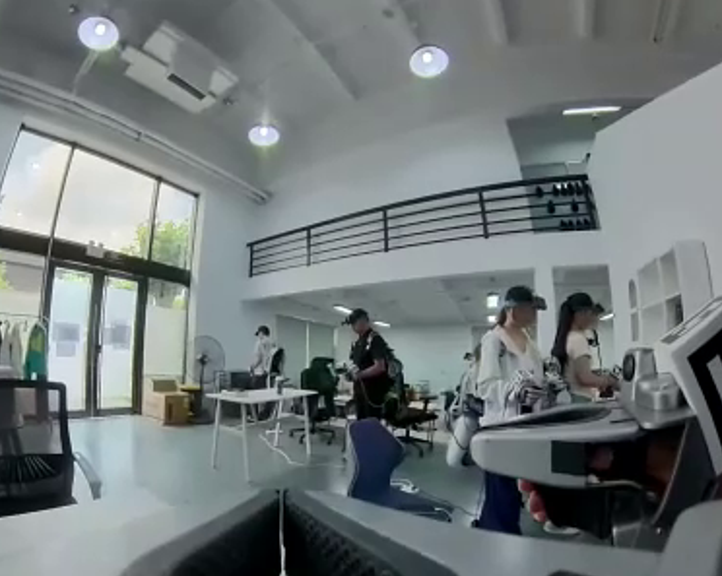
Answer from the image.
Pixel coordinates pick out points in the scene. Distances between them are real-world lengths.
The segment joining the point at (55,125) and the point at (325,99) has a length of 15.9 ft.
The segment joining the point at (111,414) and the point at (150,130) has a length of 16.5 ft.
The segment joining the point at (165,115) and the point at (513,111) has a length of 20.2 ft.
Measured from the camera, the point at (150,130) is 13.4 ft away.
